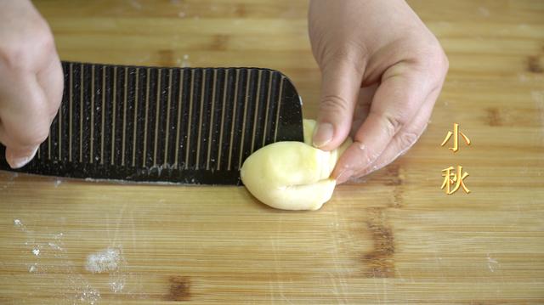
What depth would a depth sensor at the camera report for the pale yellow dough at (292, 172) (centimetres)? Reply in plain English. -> Looking through the camera, the pale yellow dough at (292, 172) is about 54.4cm away.
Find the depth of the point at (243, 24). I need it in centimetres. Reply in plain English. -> From the lens, the point at (243, 24) is about 65.4cm away.
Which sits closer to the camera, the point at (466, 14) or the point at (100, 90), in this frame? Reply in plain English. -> Between the point at (466, 14) and the point at (100, 90), the one closer to the camera is the point at (100, 90).
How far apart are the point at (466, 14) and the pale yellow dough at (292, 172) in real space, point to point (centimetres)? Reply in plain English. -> Measured point to point, the point at (466, 14) and the pale yellow dough at (292, 172) are 21.5cm apart.
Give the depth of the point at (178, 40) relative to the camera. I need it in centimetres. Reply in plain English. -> From the lens, the point at (178, 40) is about 64.4cm away.
